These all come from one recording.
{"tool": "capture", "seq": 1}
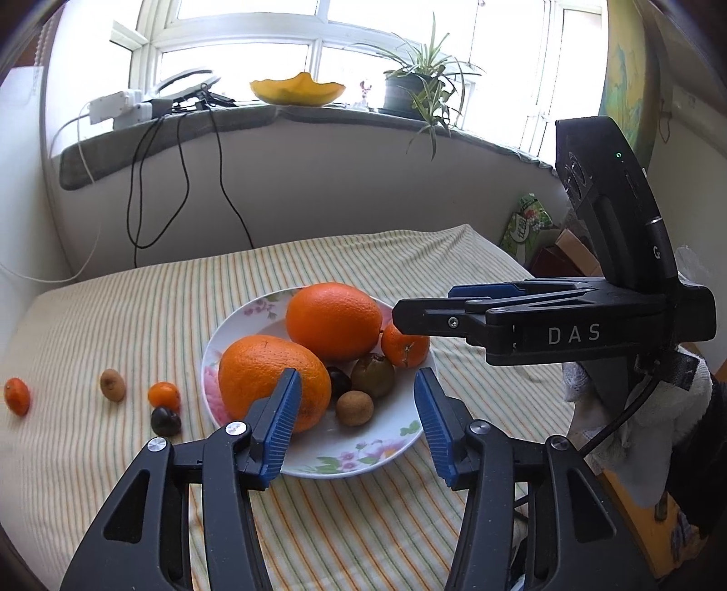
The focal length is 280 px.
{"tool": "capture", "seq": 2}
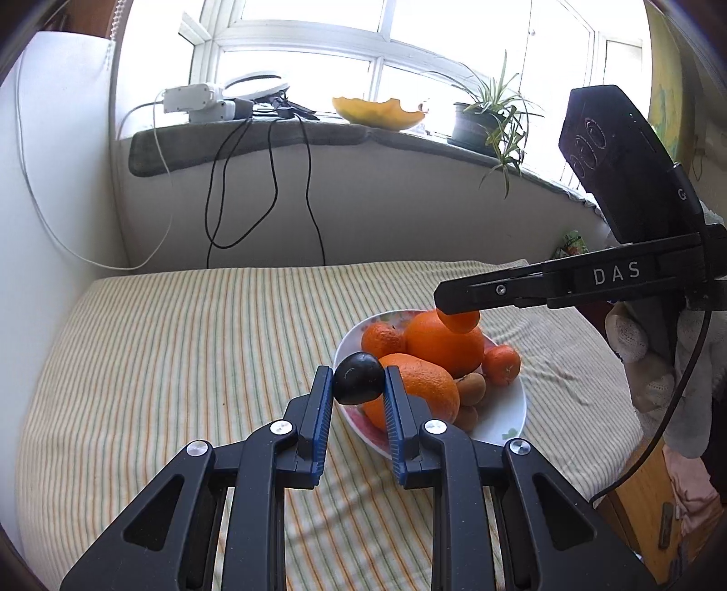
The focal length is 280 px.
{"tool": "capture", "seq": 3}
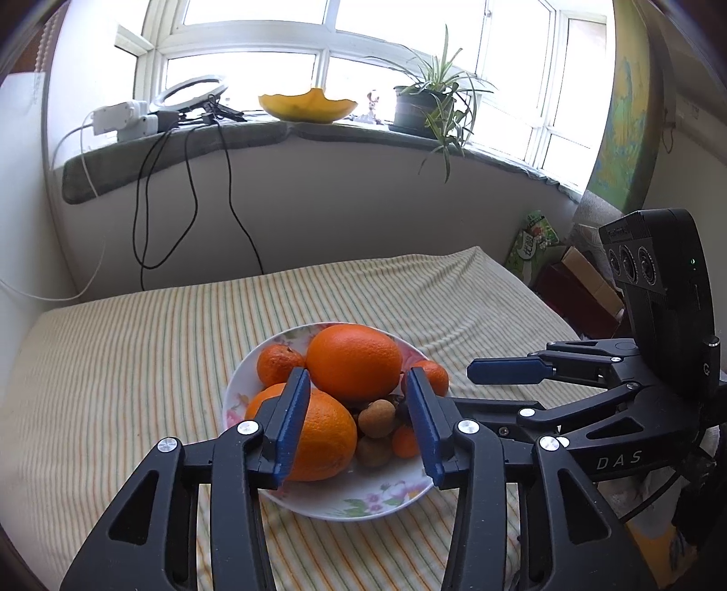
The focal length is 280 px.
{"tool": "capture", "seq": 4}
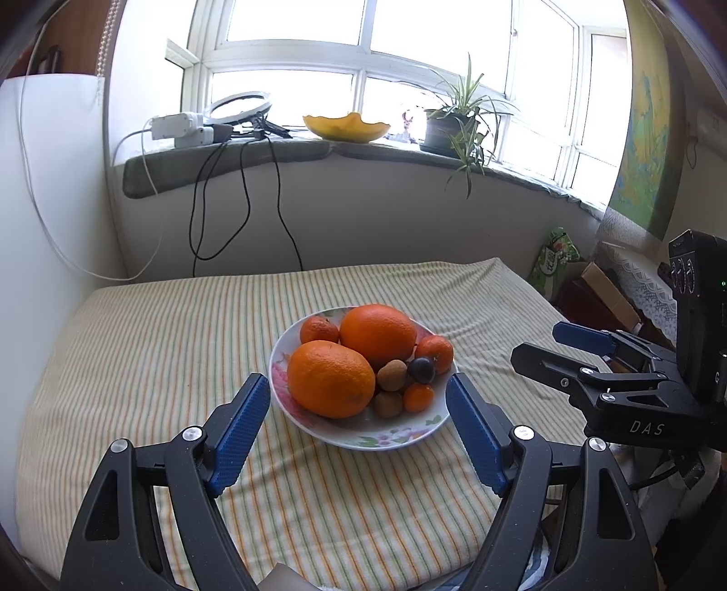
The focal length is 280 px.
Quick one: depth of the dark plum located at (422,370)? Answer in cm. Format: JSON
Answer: {"answer_cm": 22.1}
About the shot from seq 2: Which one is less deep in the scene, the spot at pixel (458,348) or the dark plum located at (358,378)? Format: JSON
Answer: {"answer": "dark plum located at (358,378)"}
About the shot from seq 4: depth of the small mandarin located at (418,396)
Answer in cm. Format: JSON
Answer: {"answer_cm": 22.2}
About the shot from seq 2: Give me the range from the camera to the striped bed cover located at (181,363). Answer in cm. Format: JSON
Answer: {"answer_cm": 22.3}
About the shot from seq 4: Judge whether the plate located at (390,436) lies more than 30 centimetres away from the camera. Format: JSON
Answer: {"answer": false}
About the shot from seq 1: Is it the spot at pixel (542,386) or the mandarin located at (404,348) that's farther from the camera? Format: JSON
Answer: {"answer": "spot at pixel (542,386)"}
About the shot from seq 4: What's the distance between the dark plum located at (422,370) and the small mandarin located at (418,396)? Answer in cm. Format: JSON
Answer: {"answer_cm": 2.3}
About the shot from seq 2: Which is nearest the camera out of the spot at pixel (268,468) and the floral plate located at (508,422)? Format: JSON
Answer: {"answer": "spot at pixel (268,468)"}
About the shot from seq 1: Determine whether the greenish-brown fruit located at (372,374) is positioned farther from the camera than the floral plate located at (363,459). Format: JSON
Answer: {"answer": true}
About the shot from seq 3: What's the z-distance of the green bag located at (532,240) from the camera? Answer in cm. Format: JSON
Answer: {"answer_cm": 72.5}
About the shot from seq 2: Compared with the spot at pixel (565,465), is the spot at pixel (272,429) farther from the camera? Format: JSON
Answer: {"answer": false}
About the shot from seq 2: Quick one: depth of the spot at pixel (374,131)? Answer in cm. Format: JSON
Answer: {"answer_cm": 41.8}
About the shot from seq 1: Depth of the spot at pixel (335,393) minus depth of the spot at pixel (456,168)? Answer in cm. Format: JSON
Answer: {"answer_cm": -38.6}
